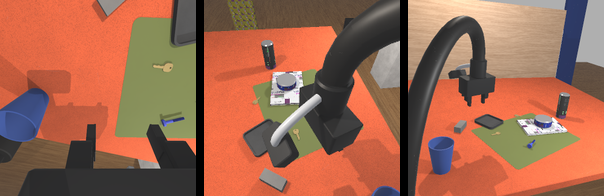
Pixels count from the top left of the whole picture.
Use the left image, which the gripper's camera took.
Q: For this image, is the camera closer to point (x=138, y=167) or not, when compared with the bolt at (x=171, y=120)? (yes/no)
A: no
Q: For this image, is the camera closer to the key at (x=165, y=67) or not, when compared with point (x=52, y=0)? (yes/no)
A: no
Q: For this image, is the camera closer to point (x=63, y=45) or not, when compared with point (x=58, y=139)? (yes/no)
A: yes
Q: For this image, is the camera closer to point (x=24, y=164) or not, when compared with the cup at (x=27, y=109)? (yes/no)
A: no
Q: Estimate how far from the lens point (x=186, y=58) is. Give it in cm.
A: approximately 24.4 cm
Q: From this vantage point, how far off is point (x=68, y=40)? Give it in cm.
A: approximately 22.6 cm
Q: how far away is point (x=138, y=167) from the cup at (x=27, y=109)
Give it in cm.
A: approximately 192.8 cm
